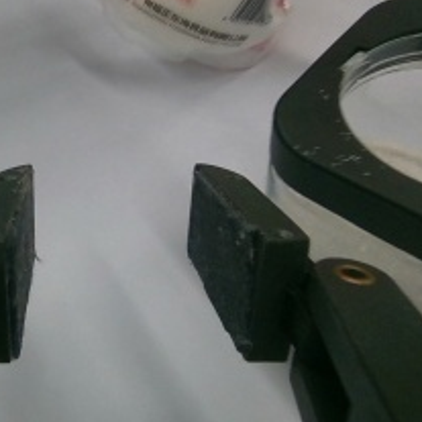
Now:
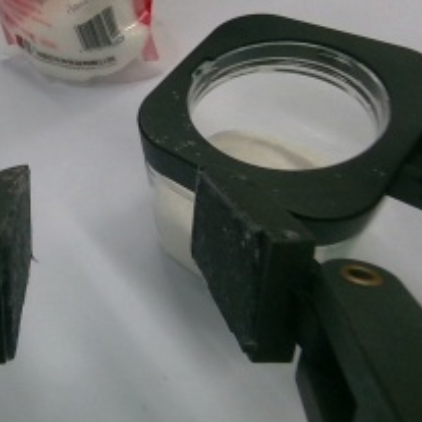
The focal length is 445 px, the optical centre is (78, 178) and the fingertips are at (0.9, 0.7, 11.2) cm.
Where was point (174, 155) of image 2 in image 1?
[329, 173]
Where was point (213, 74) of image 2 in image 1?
[366, 68]
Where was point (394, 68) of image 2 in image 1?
out of view
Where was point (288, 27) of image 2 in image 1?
out of view
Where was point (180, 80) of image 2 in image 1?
[326, 75]
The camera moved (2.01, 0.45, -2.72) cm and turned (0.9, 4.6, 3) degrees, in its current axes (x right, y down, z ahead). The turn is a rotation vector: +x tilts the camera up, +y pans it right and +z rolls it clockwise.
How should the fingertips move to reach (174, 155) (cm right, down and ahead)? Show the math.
Match in image 1: (329, 173)
Lens distortion: small
With the camera's turn undone = (329, 173) rotated by (-0.9, -4.6, -3) degrees = (283, 168)
Disparity in x = 283 − 174 = 109 px
Pixels from centre = 283 − 78 = 205 px
Depth = (focal length × move right − pixels from centre × move ahead) / disparity = (445 × 2.01 − 205 × (-2.72)) / 109 = (894.45 − (-557.6)) / 109 = 1452.05 / 109 = 13.3 cm
Right of the camera = (x − centre x) × depth / focal length = (174 − 78) × 13.3 / 445 = 2.9 cm
Down from the camera = (y − centre y) × depth / focal length = (155 − 178) × 13.3 / 445 = -0.7 cm
From the fingertips = (right, down, depth) − fingertips = (2.9, -0.7, 13.3) − (0.9, 0.7, 11.2) = (2.0, -1.4, 2.1) cm
Between the fingers? no
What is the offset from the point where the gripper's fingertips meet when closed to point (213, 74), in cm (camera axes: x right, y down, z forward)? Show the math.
Match in image 1: (366, 68)
Lens distortion: small
With the camera's turn undone = (366, 68) rotated by (-0.9, -4.6, -3) degrees = (311, 67)
Disparity in x = 311 − 213 = 98 px
Pixels from centre = 311 − 78 = 233 px
Depth = (focal length × move right − pixels from centre × move ahead) / disparity = (445 × 2.01 − 233 × (-2.72)) / 98 = (894.45 − (-633.76)) / 98 = 1528.21 / 98 = 15.6 cm
Right of the camera = (x − centre x) × depth / focal length = (213 − 78) × 15.6 / 445 = 4.7 cm
Down from the camera = (y − centre y) × depth / focal length = (74 − 178) × 15.6 / 445 = -3.6 cm
From the fingertips = (right, down, depth) − fingertips = (4.7, -3.6, 15.6) − (0.9, 0.7, 11.2) = (3.8, -4.3, 4.4) cm
Between the fingers? no
